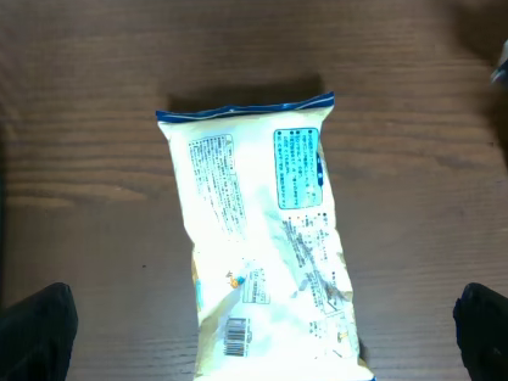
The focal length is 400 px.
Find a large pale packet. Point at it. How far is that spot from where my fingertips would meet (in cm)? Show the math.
Where the fingertips would meet: at (258, 307), depth ≈ 9.5 cm
Large pale packet: at (255, 192), depth ≈ 28.4 cm
Ahead = object depth - fingertip depth = 28.4 - 9.5 = 18.9 cm
Right of the fingertips ≈ -0.4 cm
Down from the fingertips ≈ -1.5 cm
Total distance = √(ahead² + right² + down²) = √(18.9² + (-0.4)² + (-1.5)²) = 19.0 cm
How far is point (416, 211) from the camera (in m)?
0.320
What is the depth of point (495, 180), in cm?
32.3
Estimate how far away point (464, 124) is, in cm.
32.8
